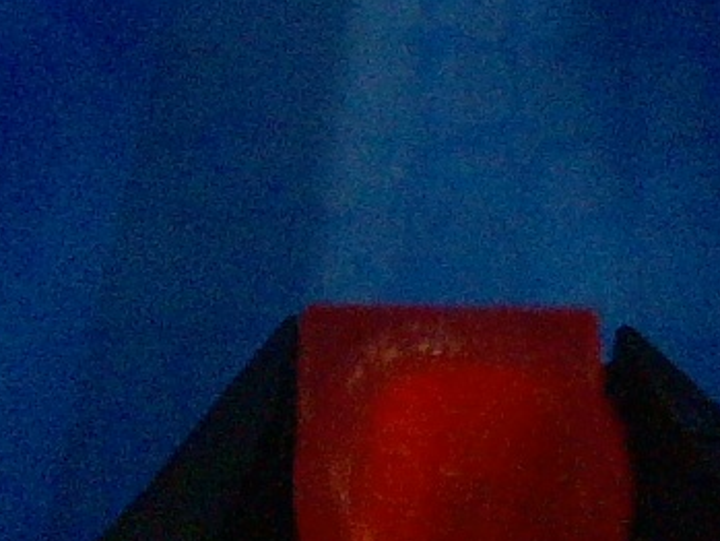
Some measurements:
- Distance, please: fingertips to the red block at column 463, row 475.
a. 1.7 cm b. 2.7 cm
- b. 2.7 cm
